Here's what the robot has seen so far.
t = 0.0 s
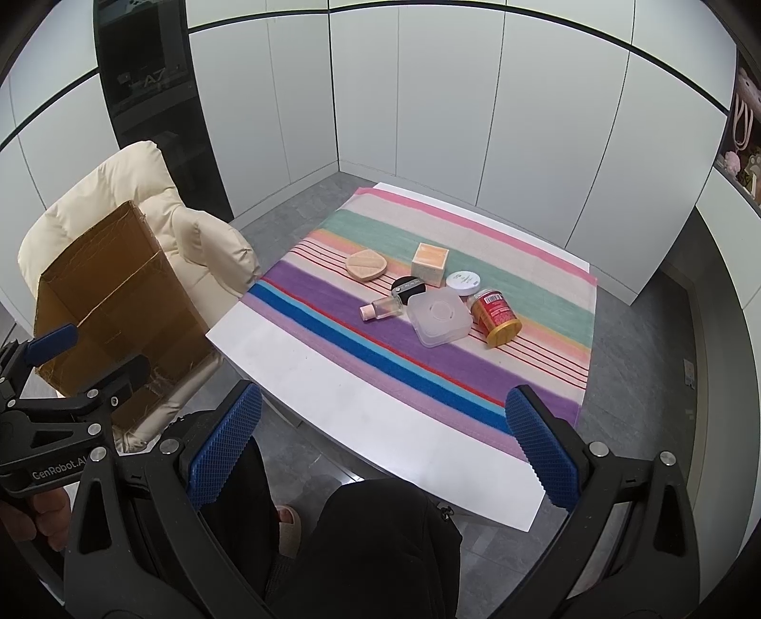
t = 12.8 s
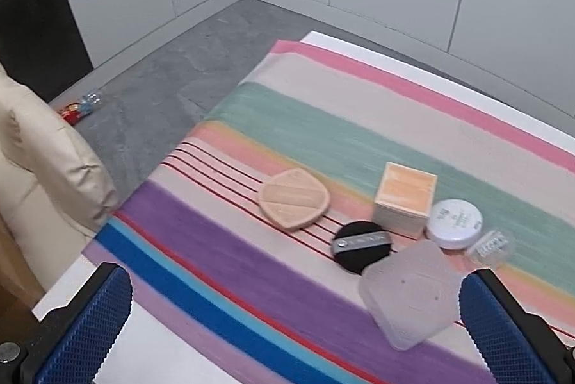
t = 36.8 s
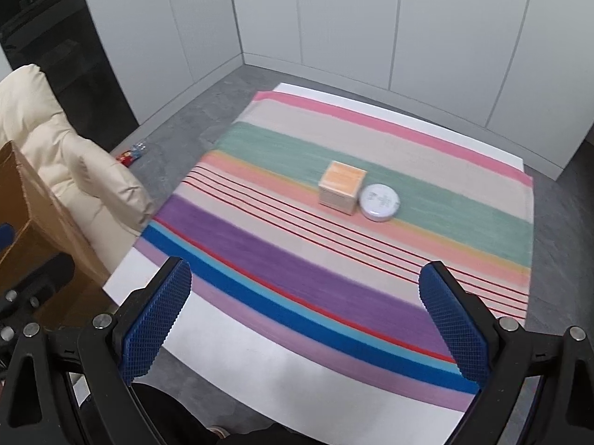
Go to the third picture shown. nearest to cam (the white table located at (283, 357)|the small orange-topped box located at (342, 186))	the white table
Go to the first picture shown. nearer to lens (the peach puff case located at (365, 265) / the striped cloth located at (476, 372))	the striped cloth
